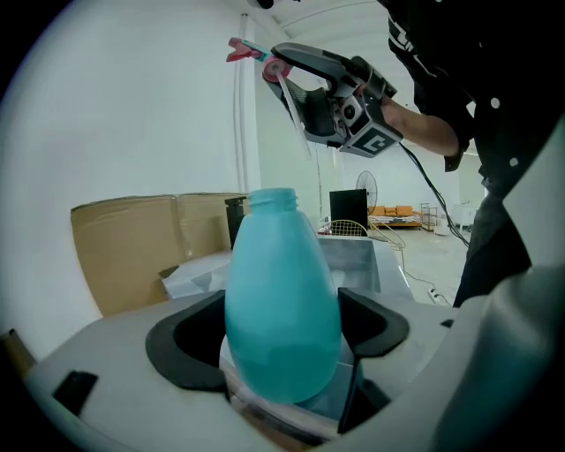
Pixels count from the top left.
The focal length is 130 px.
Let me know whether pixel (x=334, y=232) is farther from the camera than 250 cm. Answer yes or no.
No
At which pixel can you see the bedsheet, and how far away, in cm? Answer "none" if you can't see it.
none
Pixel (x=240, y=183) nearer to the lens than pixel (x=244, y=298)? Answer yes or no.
No
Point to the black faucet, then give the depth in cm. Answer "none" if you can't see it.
none
